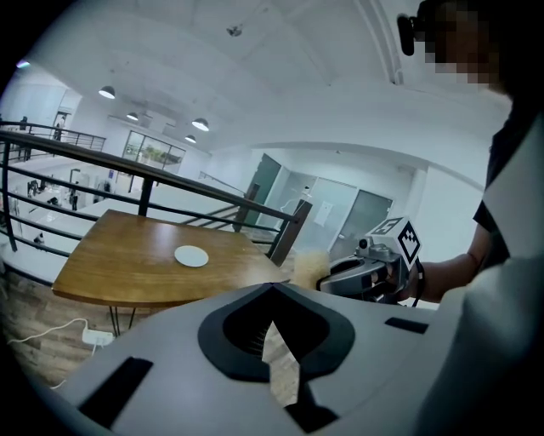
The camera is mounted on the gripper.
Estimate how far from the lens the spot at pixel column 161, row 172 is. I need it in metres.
It's 0.636 m away.
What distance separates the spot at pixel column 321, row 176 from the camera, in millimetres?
It's about 3697 mm away.
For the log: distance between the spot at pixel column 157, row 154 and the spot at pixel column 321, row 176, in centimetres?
Close to 716.3 cm.
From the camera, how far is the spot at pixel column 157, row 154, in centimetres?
It's about 451.5 cm away.
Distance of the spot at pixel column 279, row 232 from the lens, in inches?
Approximately 64.7 in.
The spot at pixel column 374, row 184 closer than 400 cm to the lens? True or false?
True.
